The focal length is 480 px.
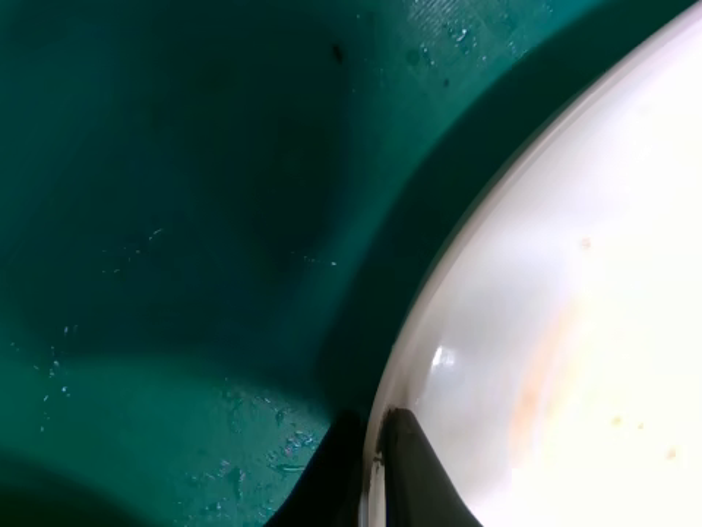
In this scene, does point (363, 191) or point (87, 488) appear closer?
point (363, 191)

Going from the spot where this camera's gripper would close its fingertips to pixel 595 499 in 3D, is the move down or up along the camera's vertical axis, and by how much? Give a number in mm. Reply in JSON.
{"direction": "down", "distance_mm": 23}

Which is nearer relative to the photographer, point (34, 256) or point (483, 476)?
point (34, 256)

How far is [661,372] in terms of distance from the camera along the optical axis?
98 mm

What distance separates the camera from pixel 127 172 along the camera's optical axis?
0.07 meters

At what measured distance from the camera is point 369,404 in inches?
3.80

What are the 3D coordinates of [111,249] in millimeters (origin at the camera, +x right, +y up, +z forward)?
(-39, 2, 79)

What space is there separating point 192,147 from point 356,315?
0.04 meters

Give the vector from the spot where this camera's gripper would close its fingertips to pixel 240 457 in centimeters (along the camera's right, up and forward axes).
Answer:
(-2.7, -0.6, 0.5)

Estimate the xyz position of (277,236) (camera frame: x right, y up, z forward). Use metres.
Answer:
(-0.012, 0.005, 0.081)

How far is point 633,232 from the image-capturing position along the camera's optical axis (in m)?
0.08

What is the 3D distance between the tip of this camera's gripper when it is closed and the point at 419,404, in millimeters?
12

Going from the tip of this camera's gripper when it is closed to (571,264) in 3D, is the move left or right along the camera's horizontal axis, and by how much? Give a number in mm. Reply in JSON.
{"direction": "right", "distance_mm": 37}

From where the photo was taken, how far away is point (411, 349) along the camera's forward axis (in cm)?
8.9

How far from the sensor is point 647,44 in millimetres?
72

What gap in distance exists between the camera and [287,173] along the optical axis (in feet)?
0.25

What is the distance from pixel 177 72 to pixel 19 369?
0.06 meters

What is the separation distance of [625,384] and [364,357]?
57mm

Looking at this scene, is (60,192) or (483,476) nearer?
(60,192)

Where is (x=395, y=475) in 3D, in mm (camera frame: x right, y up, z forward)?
(6, -30, 67)

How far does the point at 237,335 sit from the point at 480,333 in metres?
0.04

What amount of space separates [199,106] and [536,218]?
58mm

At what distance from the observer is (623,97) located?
0.247 feet

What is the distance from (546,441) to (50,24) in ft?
0.38

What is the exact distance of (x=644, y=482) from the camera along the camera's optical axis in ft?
0.36
